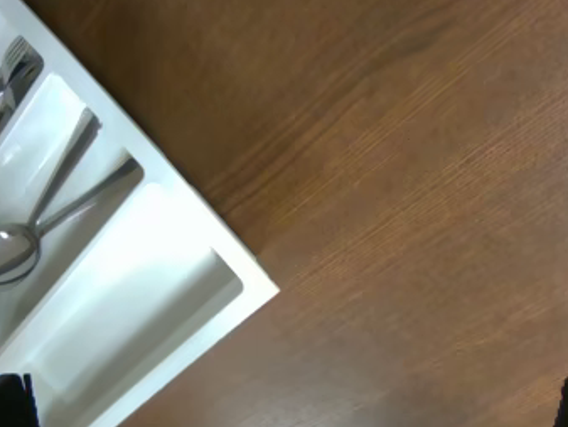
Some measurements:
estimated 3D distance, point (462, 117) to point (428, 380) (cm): 19.4
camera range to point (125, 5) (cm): 39.1
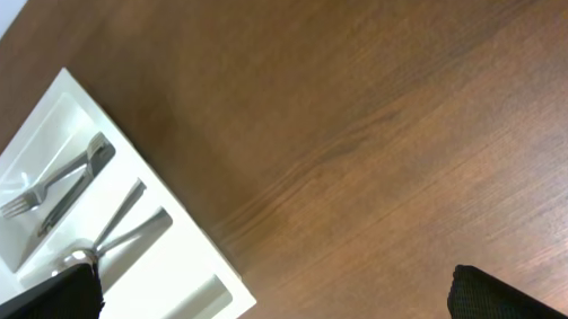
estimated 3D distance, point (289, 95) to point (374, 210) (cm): 14.8
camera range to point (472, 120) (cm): 34.6
